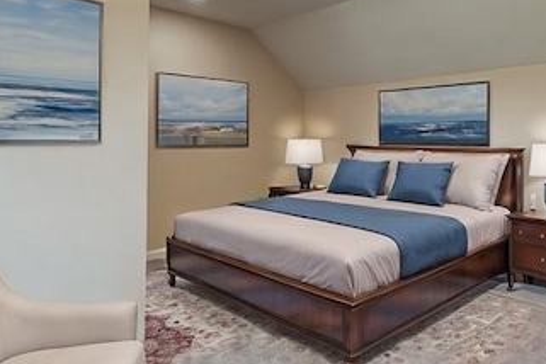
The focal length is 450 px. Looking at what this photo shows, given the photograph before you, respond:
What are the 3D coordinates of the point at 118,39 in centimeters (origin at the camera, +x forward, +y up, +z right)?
(263, 79, -81)

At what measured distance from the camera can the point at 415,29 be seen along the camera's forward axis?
13.9ft

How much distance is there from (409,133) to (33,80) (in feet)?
12.3

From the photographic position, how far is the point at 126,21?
2.64 metres

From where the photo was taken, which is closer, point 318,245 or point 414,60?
point 318,245

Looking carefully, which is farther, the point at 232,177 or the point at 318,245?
the point at 232,177

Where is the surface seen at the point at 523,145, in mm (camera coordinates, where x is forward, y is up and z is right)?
(4015, 342, 2429)

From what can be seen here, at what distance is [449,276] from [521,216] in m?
0.97

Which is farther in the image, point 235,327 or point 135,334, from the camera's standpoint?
point 235,327

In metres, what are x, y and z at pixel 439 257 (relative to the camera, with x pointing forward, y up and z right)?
(3.04, -0.52, 1.16)

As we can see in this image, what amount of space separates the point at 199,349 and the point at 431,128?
320cm

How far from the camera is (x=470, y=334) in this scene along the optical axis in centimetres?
288

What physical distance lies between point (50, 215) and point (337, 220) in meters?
1.75

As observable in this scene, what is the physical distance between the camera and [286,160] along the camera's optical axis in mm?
5774

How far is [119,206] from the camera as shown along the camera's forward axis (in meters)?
2.73

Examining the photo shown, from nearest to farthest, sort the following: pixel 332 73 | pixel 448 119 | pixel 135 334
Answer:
pixel 135 334 → pixel 448 119 → pixel 332 73

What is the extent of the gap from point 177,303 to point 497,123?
3.31 meters

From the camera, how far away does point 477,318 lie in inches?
122

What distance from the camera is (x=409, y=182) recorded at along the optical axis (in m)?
4.11

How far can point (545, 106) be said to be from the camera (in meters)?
3.78

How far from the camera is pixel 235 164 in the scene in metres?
5.79

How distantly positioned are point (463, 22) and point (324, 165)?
9.21 ft

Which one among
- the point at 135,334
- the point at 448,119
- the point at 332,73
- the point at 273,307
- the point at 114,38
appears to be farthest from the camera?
the point at 332,73
